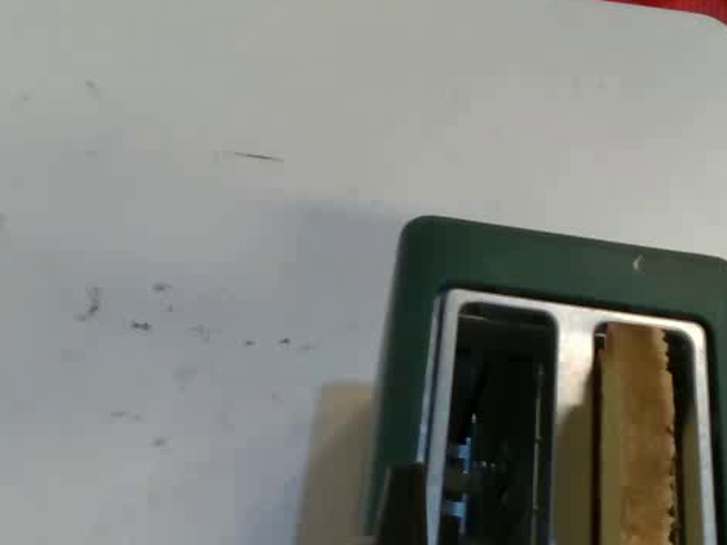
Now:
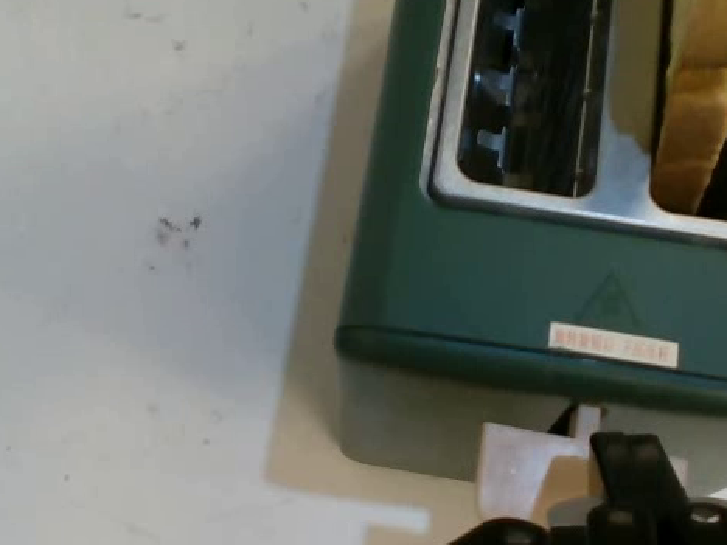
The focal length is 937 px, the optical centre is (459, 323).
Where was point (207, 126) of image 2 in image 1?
[183, 519]
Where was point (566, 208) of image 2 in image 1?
out of view
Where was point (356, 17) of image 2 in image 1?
[322, 405]
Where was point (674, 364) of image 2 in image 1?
out of view
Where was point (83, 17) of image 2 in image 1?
[71, 417]
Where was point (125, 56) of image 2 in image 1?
[109, 453]
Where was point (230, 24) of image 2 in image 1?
[208, 416]
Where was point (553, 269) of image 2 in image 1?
out of view
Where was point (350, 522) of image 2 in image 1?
out of view
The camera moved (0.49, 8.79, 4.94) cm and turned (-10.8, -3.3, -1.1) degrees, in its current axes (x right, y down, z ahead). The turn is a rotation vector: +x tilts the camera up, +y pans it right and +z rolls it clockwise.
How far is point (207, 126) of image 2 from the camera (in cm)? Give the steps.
Match in image 1: (183, 519)
Lens distortion: small
With the camera's turn undone = (183, 519) rotated by (10.8, 3.3, 1.1) degrees = (244, 333)
Disparity in y = 333 − 126 = 207 px
Pixels from centre = 333 − 323 = 10 px
Depth = (focal length × move down − pixels from centre × move ahead) ÷ disparity = (937 × 8.79 − 10 × 4.94) ÷ 207 = (8236.23 − 49.4) ÷ 207 = 8186.83 ÷ 207 = 39.5 cm
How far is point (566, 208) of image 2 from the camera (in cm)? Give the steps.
Match in image 1: out of view, so can't triangulate
Estimated depth ≈ 22.3 cm
